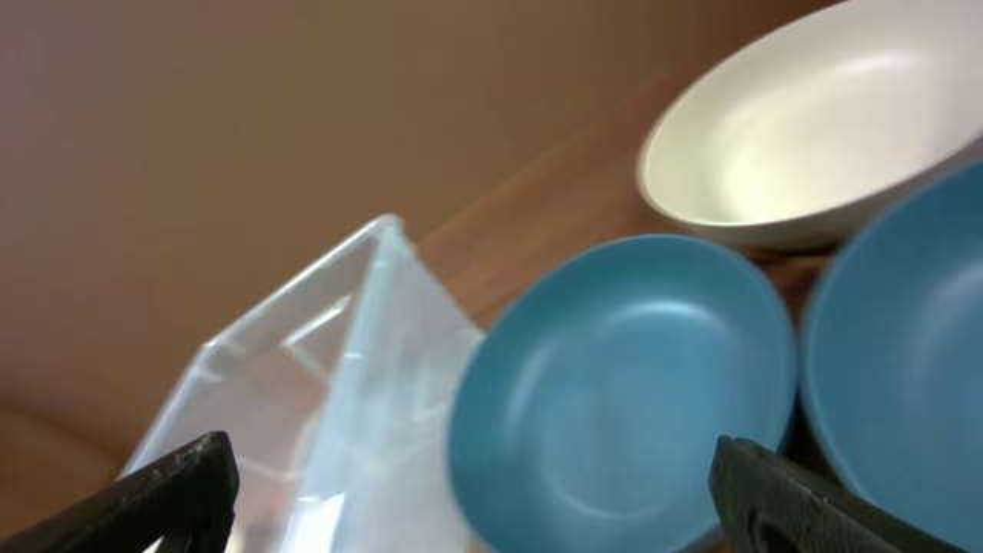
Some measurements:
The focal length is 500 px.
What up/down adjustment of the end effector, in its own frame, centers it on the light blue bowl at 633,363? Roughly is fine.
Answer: Shift 110 mm down.
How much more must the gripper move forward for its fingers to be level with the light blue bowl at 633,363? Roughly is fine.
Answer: 192 mm or so.
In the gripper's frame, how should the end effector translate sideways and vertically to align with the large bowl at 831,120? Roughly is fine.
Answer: It's 233 mm right and 27 mm up in the gripper's frame.
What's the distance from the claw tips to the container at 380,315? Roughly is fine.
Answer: approx 232 mm
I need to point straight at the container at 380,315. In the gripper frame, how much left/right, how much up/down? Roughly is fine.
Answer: The alignment correction needed for the container at 380,315 in the tool frame is 69 mm left and 84 mm down.
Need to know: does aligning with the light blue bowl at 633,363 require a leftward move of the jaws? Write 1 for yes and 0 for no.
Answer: 0
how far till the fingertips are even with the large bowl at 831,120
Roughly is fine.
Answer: Roughly 280 mm.
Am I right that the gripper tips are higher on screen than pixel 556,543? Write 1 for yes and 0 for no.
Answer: 1.
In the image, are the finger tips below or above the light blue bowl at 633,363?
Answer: In the image, the finger tips are below the light blue bowl at 633,363.
